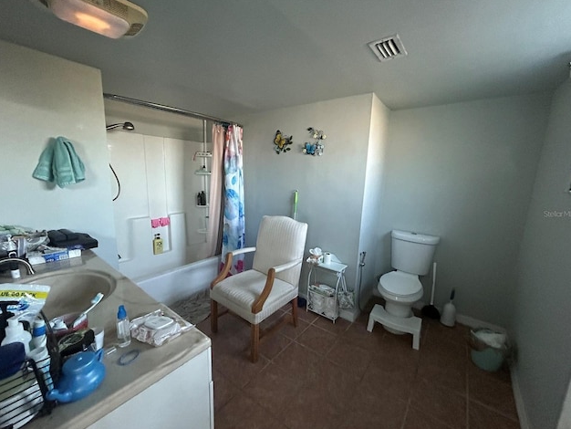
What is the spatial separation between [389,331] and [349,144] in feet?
5.60

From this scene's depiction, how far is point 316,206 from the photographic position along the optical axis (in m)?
2.31

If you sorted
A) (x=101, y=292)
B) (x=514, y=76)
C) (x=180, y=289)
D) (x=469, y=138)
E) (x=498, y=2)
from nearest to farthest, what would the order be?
(x=498, y=2) < (x=101, y=292) < (x=514, y=76) < (x=469, y=138) < (x=180, y=289)

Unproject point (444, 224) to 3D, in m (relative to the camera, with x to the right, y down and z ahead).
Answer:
(1.52, 0.10, 2.17)

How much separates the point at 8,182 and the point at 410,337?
3073 millimetres

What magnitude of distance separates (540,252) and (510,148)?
0.90 meters

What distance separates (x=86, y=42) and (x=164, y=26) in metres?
0.54

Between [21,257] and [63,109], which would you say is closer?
[21,257]

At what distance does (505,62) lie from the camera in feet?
4.28

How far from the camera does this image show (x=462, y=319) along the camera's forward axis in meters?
2.16

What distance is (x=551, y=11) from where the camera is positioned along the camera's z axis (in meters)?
0.90

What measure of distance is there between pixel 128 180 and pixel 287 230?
6.39ft

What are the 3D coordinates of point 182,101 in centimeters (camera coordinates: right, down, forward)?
(-103, -114, 229)

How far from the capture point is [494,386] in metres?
1.53

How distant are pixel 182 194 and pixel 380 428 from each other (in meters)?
3.03

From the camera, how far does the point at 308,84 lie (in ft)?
5.71

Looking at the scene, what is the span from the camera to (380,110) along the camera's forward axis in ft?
6.81

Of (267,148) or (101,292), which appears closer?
(101,292)

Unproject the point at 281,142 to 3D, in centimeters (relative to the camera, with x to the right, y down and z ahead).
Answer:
(-4, -76, 240)

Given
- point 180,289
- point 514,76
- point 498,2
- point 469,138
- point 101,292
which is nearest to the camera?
point 498,2

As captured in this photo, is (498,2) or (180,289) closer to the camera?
(498,2)

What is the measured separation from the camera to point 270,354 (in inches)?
69.1

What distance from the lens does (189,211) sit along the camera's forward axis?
3189mm
